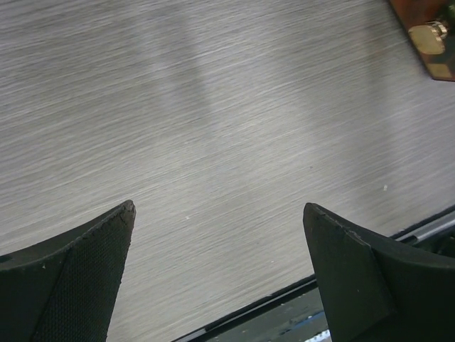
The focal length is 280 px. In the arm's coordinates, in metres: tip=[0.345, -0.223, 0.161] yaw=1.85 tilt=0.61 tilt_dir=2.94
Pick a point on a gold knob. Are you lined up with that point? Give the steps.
Gold knob: at (427, 35)
Where the gripper would land if it went straight down: (178, 143)
Error right in the picture ≈ 0.261 m
Error up in the picture ≈ 0.105 m
Picture right, in the arm's axes = (cos(yaw), sin(yaw)) = (cos(1.85), sin(1.85)) = (-0.276, 0.961)
Picture up, in the arm's axes = (-sin(yaw), cos(yaw)) = (-0.961, -0.276)
Move = error right × picture right + error up × picture up = 0.261 × (-0.276, 0.961) + 0.105 × (-0.961, -0.276) = (-0.173, 0.222) m
New position = tip + move = (0.345, -0.223) + (-0.173, 0.222) = (0.172, -0.001) m
Length of the move = √((-0.173)² + 0.222²) = 0.281 m
Lined up (within 0.02 m)? 0.281 ≥ 0.02, so no
